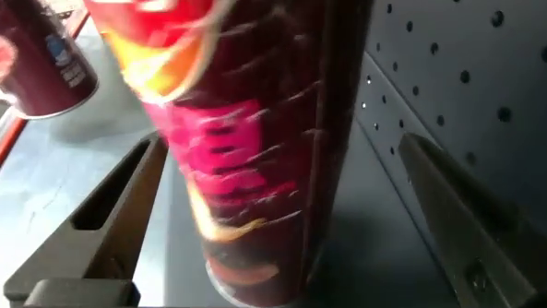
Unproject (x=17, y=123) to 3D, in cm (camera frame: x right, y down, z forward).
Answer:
(-23.6, -2.8, 26.7)

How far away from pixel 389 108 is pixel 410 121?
23 millimetres

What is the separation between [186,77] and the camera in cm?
5.4

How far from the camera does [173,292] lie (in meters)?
0.172

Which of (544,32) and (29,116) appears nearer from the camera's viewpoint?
(544,32)

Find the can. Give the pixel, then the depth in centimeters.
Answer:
[257,168], 7.2 centimeters

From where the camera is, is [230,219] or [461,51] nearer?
[230,219]

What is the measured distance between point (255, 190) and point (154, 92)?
34 millimetres

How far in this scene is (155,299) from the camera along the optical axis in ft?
0.557

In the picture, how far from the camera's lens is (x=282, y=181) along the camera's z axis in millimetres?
77

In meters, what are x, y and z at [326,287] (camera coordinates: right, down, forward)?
(0.029, 0.074, 0.169)

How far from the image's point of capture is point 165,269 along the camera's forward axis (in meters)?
0.180

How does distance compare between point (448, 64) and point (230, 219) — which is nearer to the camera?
point (230, 219)

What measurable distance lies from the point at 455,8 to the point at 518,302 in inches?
4.49

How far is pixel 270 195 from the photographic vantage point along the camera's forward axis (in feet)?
0.264

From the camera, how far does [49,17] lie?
7.76 inches

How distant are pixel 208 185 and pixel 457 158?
12.1 cm

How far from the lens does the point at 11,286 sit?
0.200ft
